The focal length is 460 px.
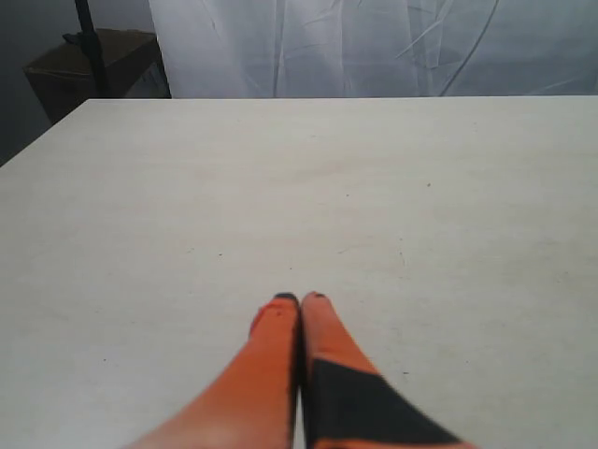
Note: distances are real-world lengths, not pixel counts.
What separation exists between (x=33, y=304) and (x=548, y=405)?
37.0 cm

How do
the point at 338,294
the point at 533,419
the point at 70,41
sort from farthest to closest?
the point at 70,41 > the point at 338,294 > the point at 533,419

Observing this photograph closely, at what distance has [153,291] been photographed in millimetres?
370

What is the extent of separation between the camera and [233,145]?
572 millimetres

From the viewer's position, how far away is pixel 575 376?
28.9 cm

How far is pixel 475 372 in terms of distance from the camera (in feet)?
0.969

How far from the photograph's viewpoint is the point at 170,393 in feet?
0.968

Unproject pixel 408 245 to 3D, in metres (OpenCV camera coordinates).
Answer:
(0.097, 0.036, 0.399)

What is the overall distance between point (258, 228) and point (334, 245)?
0.075m

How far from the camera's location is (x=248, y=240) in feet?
1.364

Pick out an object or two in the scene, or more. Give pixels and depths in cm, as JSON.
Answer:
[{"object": "brown box", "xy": [84, 65], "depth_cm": 85.5}]

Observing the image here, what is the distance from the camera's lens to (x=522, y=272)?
36.5 centimetres

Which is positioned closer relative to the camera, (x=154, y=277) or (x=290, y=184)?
(x=154, y=277)

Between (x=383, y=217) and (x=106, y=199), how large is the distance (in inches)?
11.31

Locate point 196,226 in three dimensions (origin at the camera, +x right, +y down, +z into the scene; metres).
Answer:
(-0.096, 0.022, 0.438)

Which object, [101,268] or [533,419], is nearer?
[533,419]

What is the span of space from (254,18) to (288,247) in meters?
0.490

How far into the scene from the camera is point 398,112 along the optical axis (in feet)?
2.051
